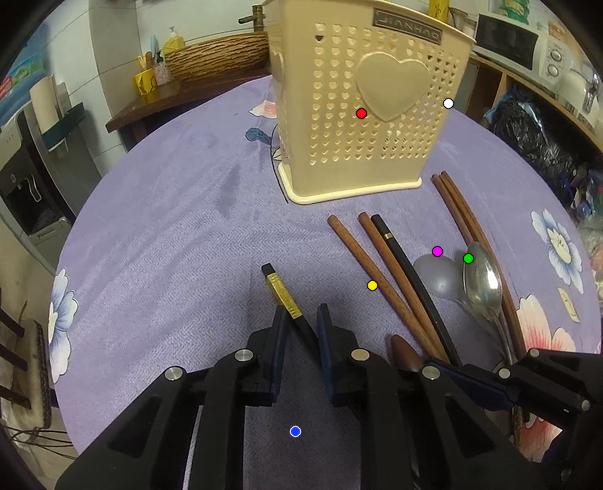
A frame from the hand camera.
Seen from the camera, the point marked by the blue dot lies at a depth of 9.3 cm.
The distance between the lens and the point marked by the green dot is 13.1 cm.
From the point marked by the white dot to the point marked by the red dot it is 7.8 cm.
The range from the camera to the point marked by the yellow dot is 14.0 cm.
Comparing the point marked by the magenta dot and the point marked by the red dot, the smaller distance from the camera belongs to the point marked by the red dot.
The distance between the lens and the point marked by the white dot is 12.2 cm.
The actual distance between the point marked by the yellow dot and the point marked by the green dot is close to 7.5 cm.
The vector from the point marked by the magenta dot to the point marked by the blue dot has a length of 15.4 cm.
